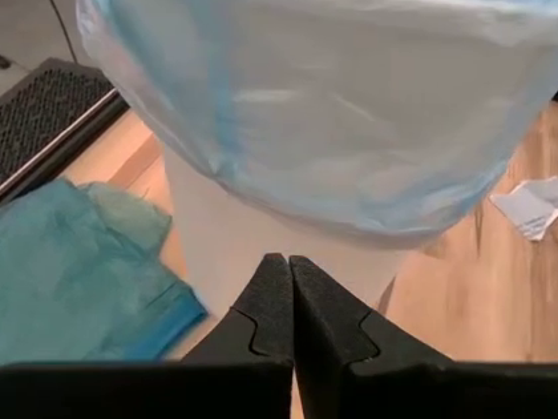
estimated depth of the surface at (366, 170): 17.5cm
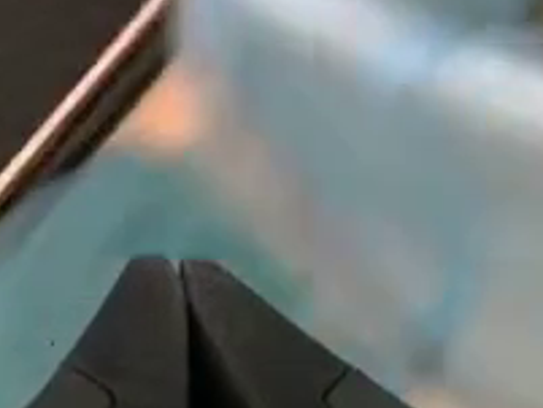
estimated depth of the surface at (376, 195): 18.1cm
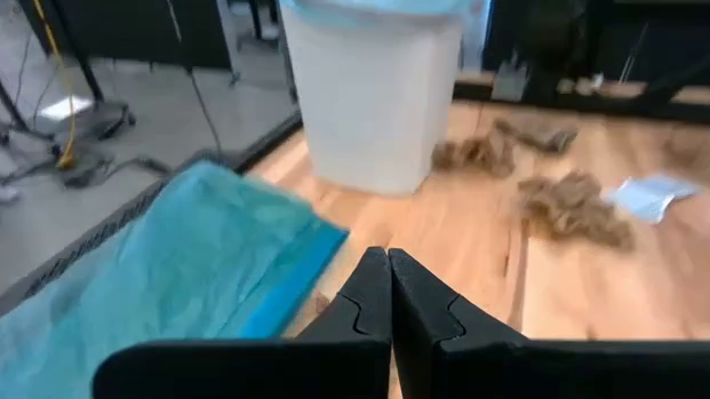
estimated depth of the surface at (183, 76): 361.1cm
